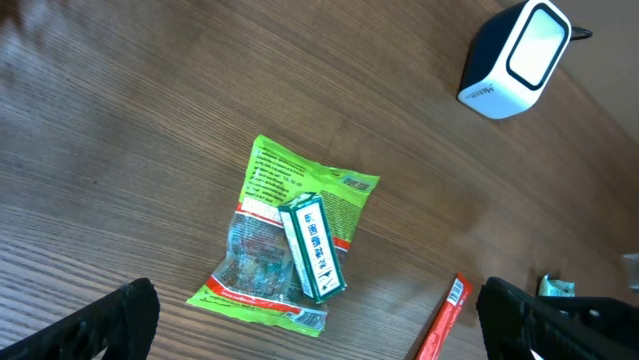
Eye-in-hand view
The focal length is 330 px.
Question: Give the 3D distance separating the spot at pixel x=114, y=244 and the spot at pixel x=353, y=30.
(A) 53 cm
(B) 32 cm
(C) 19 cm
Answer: B

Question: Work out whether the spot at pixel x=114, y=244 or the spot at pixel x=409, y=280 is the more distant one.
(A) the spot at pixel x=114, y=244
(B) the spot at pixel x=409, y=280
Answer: B

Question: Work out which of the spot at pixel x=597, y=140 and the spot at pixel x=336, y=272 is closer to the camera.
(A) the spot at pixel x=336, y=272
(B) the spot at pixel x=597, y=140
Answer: A

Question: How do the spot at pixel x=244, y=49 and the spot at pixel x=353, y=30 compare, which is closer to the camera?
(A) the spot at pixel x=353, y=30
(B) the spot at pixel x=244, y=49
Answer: B

